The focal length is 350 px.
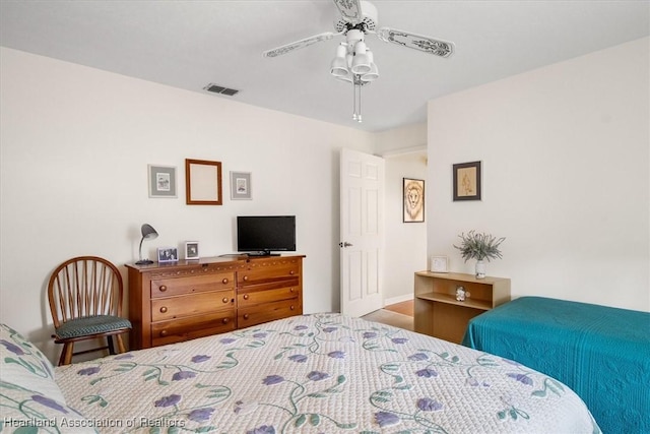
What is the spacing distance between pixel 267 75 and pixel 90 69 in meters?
1.39

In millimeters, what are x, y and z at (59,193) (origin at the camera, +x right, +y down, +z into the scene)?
(-2014, -177, 2629)

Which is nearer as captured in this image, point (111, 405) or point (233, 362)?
point (111, 405)

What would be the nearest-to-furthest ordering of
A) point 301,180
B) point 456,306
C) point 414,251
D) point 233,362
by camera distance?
point 233,362, point 456,306, point 301,180, point 414,251

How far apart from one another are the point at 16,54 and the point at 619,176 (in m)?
4.41

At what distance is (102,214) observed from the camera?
280cm

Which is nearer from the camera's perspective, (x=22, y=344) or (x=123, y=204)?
(x=22, y=344)

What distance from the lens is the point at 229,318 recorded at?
3.03 meters

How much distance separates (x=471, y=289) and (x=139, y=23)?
3351 millimetres

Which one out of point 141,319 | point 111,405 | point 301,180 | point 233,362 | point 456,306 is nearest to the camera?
point 111,405

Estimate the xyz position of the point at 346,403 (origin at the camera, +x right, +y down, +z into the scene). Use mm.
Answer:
(68, 579, 1080)

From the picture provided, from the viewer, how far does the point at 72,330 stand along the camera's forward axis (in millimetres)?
2279

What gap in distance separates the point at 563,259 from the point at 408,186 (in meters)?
2.87

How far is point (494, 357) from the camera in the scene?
4.82 ft

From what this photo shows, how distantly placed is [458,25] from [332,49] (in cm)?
84

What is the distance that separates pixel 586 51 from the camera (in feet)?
8.41

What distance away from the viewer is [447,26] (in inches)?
86.0

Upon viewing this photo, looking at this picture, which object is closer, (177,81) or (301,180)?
(177,81)

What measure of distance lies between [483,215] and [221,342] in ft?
8.54

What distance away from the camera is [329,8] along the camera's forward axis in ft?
6.52

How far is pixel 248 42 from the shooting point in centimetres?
238

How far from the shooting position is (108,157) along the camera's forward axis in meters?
2.84

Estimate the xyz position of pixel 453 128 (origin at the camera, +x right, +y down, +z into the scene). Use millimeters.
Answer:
(1271, -874, 3430)
